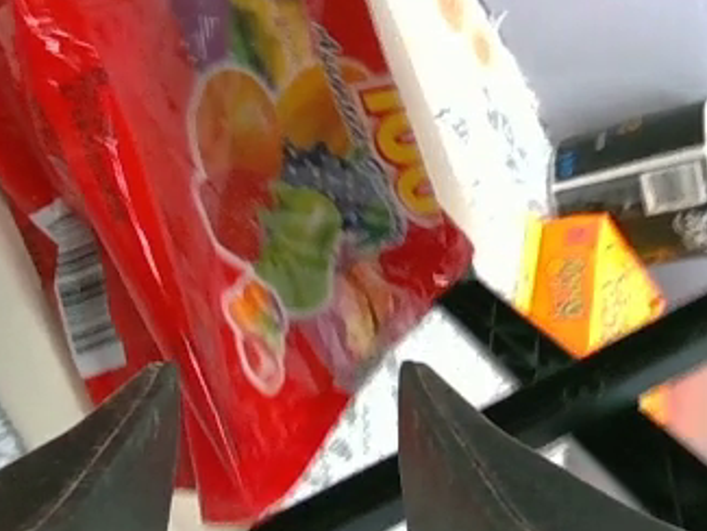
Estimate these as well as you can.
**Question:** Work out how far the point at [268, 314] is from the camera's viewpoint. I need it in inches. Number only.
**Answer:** 8.7

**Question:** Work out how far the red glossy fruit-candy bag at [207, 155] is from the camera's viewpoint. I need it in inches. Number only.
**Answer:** 8.4

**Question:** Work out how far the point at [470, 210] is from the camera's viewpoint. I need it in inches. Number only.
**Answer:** 19.4

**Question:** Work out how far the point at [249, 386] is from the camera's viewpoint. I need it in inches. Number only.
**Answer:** 8.1

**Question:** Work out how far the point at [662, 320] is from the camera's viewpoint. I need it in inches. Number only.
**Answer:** 12.0

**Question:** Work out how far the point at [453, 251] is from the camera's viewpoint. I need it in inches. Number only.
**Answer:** 11.4

